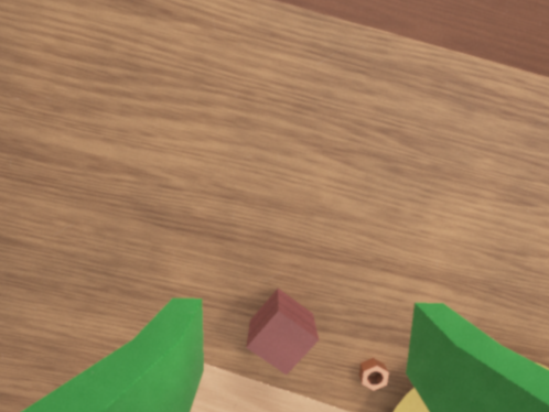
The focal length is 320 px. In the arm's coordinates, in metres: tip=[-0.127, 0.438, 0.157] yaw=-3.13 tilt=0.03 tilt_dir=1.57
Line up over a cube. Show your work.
Cube: at (282, 332)
Going straight down, the gripper lands at: (287, 219)
Gap right in the picture: about -0.002 m
Gap up in the picture: about -0.067 m
Picture right, in the arm's axes = (cos(yaw), sin(yaw)) = (cos(-3.13), sin(-3.13)) = (-1.000, -0.012)
Picture up, in the arm's axes = (-sin(yaw), cos(yaw)) = (0.012, -1.000)
Move = gap right * picture right + gap up * picture up = -0.002 * (-1.000, -0.012) + (-0.067) * (0.012, -1.000) = (0.001, 0.067) m
Target = tip + move = (-0.127, 0.438) + (0.001, 0.067) = (-0.126, 0.505) m
Distance to move = sqrt(0.001^2 + 0.067^2) = 0.067 m
Already lined up (within 0.02 m)? 0.067 >= 0.02, so no
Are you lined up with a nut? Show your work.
Nut: at (376, 378)
Going straight down, the gripper lands at: (287, 219)
Gap right in the picture: about 0.076 m
Gap up in the picture: about -0.126 m
Picture right, in the arm's axes = (cos(yaw), sin(yaw)) = (cos(-3.13), sin(-3.13)) = (-1.000, -0.012)
Picture up, in the arm's axes = (-sin(yaw), cos(yaw)) = (0.012, -1.000)
Move = gap right * picture right + gap up * picture up = 0.076 * (-1.000, -0.012) + (-0.126) * (0.012, -1.000) = (-0.078, 0.125) m
Target = tip + move = (-0.127, 0.438) + (-0.078, 0.125) = (-0.205, 0.563) m
Distance to move = sqrt((-0.078)^2 + 0.125^2) = 0.147 m
Lined up (within 0.02 m)? 0.147 >= 0.02, so no
